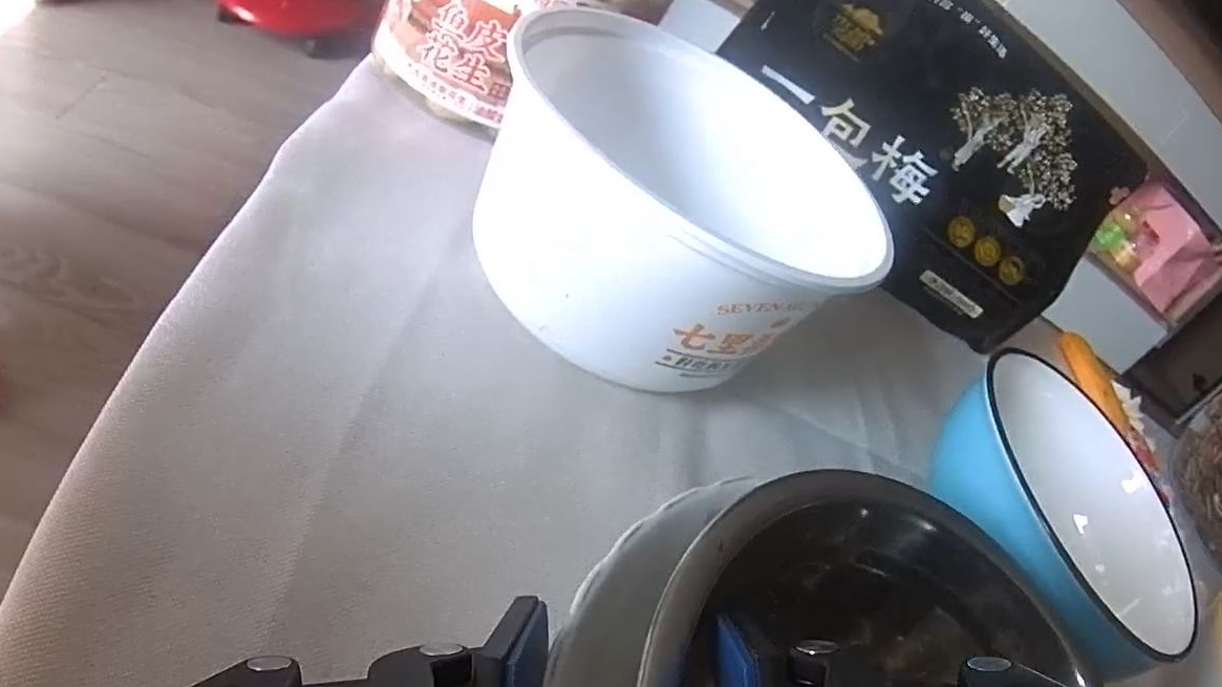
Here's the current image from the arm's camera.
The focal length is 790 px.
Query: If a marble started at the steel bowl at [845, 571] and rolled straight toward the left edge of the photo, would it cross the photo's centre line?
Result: yes
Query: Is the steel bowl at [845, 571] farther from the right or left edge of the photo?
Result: left
